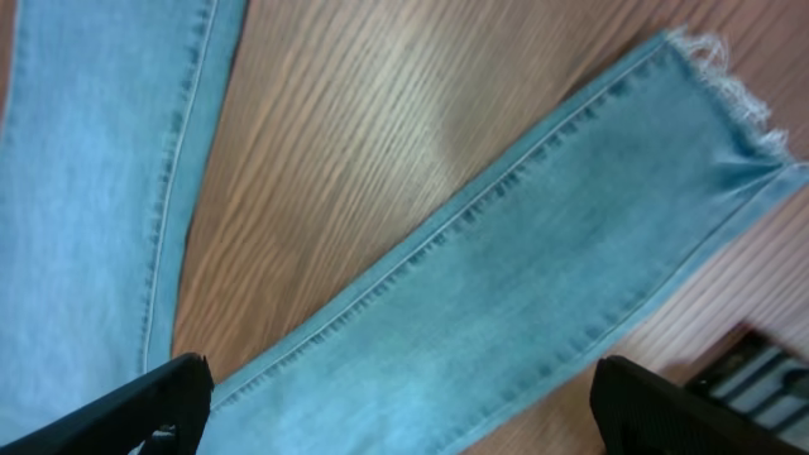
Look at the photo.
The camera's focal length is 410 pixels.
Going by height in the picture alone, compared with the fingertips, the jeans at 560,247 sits higher.
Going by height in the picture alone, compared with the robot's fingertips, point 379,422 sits lower.
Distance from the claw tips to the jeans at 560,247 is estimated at 0.217 meters.
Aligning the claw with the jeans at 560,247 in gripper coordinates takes 0.108 meters right and 0.059 meters down.
